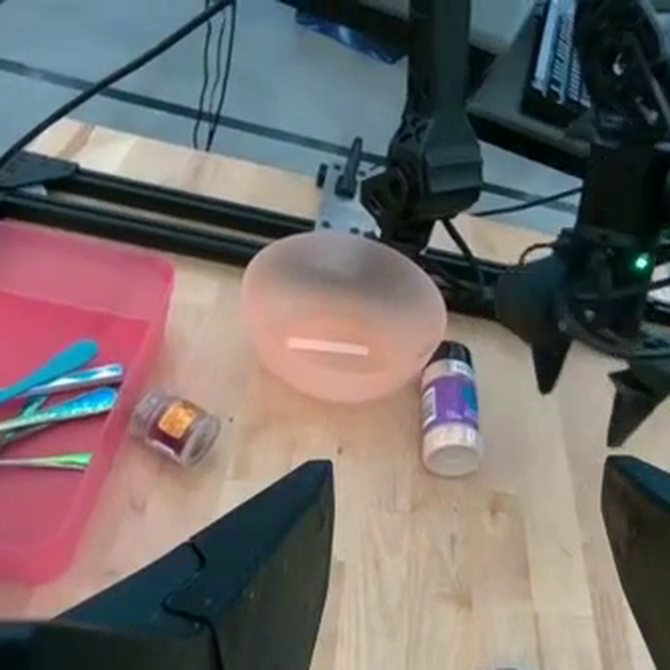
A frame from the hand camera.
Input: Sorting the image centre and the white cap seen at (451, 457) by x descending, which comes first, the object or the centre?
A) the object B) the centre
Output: A)
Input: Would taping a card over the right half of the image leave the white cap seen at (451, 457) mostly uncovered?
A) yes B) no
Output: B)
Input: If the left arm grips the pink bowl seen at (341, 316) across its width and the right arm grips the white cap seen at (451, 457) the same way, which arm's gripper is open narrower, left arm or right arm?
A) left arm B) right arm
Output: B)
